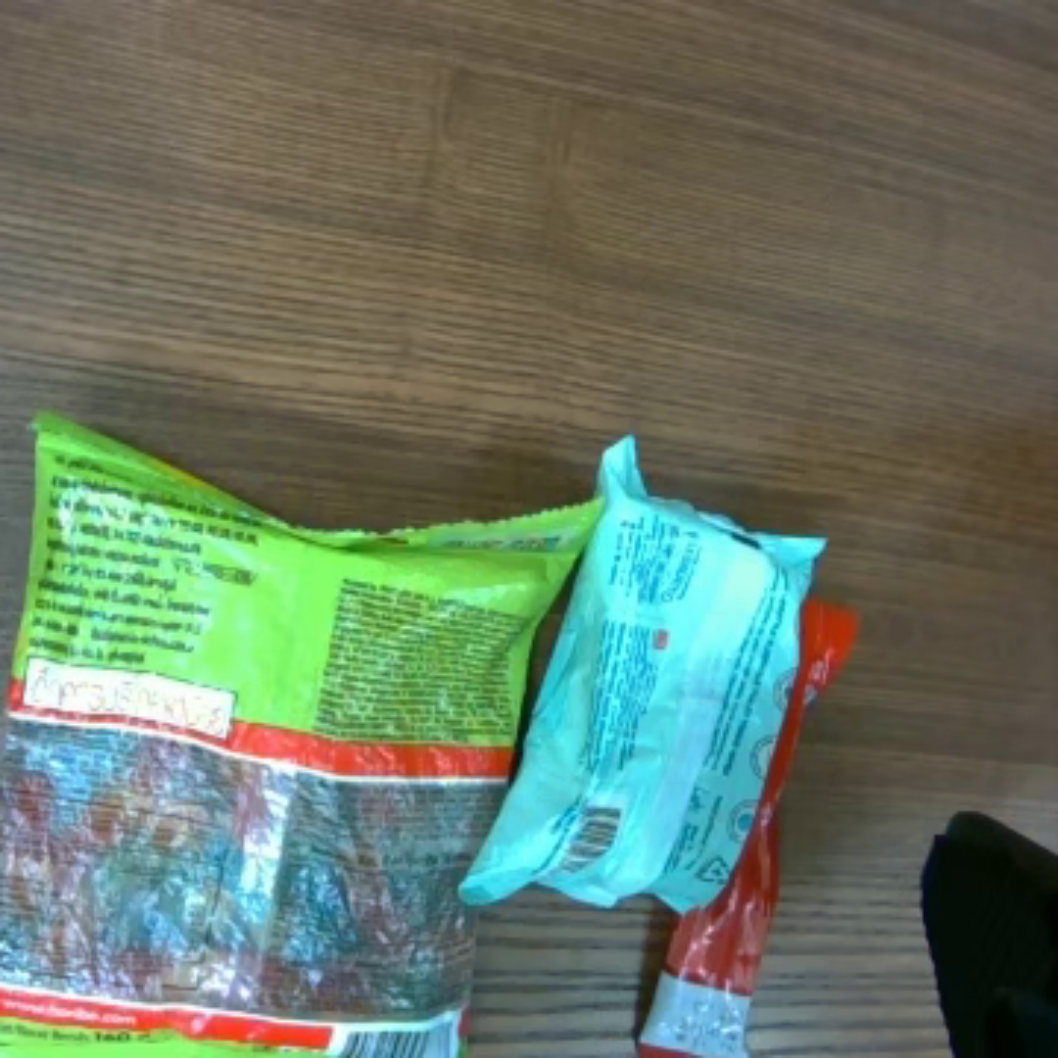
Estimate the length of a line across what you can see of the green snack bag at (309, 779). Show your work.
Physical size ≈ 12.2 cm
Edge pixels: (9, 737), (498, 807)
Apparent size = sqrt((498 - 9)^2 + (807 - 737)^2) = 494 px
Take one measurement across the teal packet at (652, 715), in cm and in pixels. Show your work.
Physical size ≈ 10.9 cm
Edge pixels: (591, 900), (719, 515)
Apparent size = sqrt((719 - 591)^2 + (900 - 515)^2) = 406 px
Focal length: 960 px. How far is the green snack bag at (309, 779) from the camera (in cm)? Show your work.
Distance = focal length * physical size / apparent size = 960 * 12.2 / 494 = 23.7 cm
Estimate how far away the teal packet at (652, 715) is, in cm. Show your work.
Distance = focal length * physical size / apparent size = 960 * 10.9 / 406 = 25.8 cm
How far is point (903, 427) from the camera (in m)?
0.310
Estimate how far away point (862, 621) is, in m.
0.309
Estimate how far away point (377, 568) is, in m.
0.236
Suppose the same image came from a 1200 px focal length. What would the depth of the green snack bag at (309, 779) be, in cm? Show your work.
Distance = focal length * physical size / apparent size = 1200 * 12.2 / 494 = 29.6 cm
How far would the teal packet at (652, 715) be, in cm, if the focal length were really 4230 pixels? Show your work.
Distance = focal length * physical size / apparent size = 4230 * 10.9 / 406 = 113.6 cm
